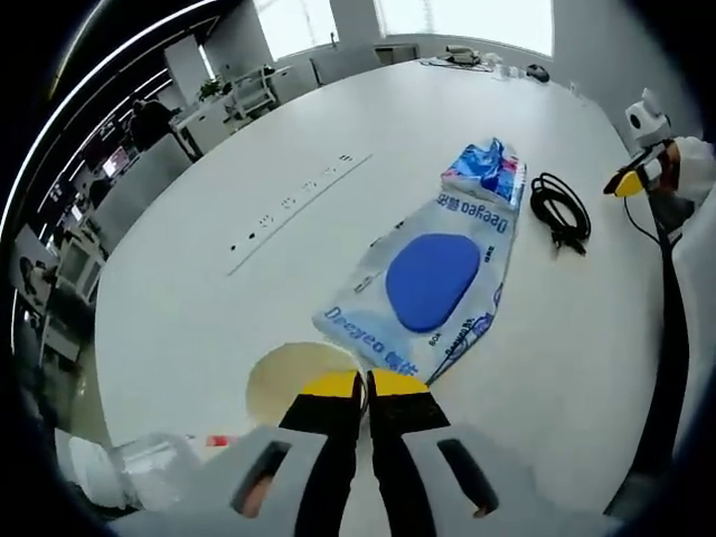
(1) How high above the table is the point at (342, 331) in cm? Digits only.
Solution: 2.4
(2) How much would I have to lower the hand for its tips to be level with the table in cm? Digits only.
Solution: 7.0
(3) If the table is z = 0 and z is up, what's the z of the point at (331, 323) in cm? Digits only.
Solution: 2.4
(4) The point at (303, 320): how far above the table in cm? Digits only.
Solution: 0.0
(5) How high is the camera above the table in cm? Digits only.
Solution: 19.9
